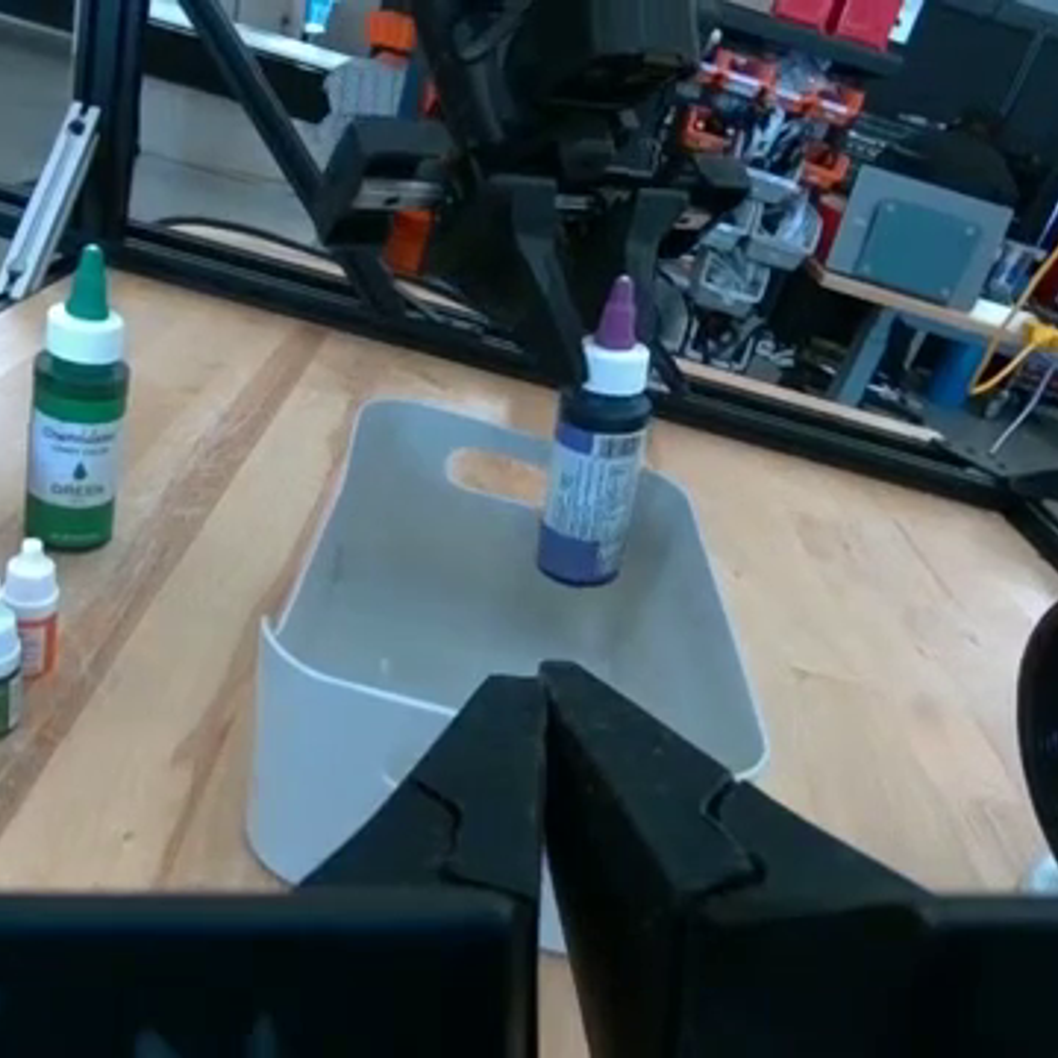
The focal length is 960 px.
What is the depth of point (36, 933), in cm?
3.5
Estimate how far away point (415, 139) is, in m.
0.33
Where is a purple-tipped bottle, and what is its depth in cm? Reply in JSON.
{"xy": [595, 465], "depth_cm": 35.5}
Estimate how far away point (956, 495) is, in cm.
73.4
